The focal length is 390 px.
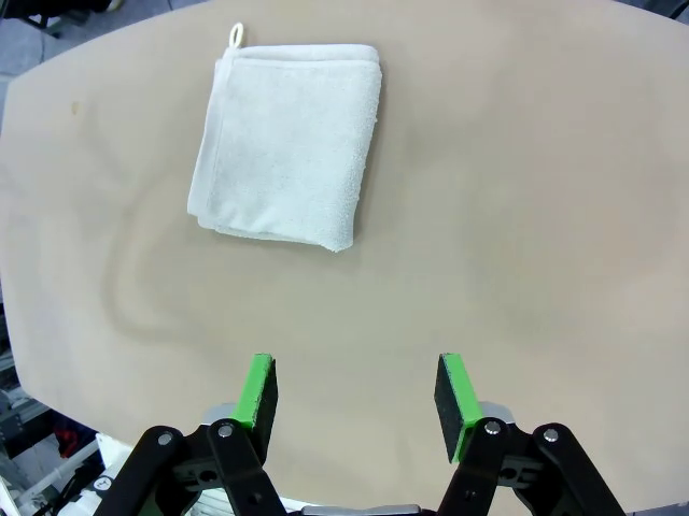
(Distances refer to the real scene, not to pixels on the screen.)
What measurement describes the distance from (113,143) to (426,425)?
1.626ft

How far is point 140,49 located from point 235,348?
0.39 meters

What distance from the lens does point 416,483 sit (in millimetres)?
392

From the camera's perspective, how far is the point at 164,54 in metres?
0.38

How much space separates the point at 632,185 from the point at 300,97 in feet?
1.08

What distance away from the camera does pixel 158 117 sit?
39.3 cm

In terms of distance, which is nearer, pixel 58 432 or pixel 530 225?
pixel 530 225

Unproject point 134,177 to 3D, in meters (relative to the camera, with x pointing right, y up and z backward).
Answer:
(-0.254, 0.106, -0.414)

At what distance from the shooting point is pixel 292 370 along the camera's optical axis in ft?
1.32

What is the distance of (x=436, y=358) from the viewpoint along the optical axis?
1.196 ft

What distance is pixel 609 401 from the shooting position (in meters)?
0.33

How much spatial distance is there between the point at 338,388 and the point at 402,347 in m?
0.08

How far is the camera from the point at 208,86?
37.2 centimetres

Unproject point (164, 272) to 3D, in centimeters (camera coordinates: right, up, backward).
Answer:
(-21.2, -0.7, -42.3)

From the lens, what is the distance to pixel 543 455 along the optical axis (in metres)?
0.08

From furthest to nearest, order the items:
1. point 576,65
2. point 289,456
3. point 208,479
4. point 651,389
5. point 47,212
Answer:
point 47,212, point 289,456, point 651,389, point 576,65, point 208,479

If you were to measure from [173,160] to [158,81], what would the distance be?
0.341ft

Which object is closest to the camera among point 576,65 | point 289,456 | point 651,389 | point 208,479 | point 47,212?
point 208,479

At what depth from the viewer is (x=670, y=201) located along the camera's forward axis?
28.4 centimetres

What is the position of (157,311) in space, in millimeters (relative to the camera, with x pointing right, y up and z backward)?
(-228, -54, -434)

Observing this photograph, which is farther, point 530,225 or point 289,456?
point 289,456

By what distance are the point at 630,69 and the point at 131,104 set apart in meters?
0.55

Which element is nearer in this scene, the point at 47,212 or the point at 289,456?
the point at 289,456
